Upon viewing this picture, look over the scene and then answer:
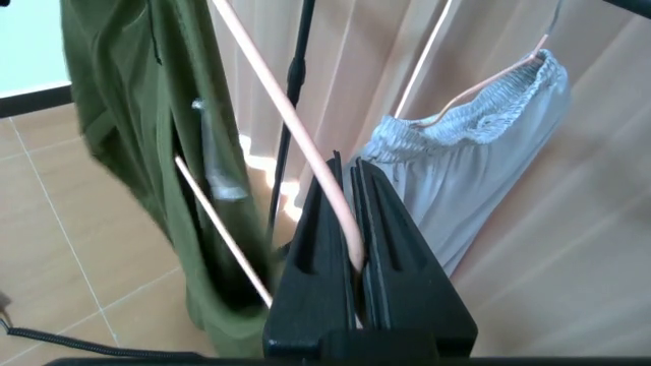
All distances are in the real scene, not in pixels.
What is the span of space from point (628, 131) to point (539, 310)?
48.1 centimetres

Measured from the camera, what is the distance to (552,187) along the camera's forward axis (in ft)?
2.03

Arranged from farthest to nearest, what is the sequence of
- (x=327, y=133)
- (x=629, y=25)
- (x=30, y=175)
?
(x=30, y=175) > (x=327, y=133) > (x=629, y=25)

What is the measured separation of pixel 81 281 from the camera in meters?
1.16

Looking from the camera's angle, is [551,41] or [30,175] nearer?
[551,41]

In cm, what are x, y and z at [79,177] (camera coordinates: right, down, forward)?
(-103.3, -1.8, 142.2)

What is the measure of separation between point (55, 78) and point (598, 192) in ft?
7.03

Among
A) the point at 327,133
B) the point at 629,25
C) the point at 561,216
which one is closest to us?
the point at 629,25

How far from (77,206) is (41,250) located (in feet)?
0.66

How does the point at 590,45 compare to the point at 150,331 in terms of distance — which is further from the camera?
the point at 150,331

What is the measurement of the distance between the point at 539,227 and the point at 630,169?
0.19 m

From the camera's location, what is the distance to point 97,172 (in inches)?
56.89

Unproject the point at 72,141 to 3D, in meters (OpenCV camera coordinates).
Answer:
(-1.148, -0.184, 1.534)

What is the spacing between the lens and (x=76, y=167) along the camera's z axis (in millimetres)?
1454

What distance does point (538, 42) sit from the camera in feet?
1.72

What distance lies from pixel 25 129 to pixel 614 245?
7.060 ft

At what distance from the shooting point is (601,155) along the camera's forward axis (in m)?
0.54

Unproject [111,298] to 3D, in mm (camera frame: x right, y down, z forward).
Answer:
(-720, 402, 1140)

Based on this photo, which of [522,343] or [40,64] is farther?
[40,64]

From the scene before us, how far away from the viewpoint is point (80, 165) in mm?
1460

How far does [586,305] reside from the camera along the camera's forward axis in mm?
699

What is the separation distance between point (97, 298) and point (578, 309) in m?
1.40

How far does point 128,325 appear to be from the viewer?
109.4 centimetres
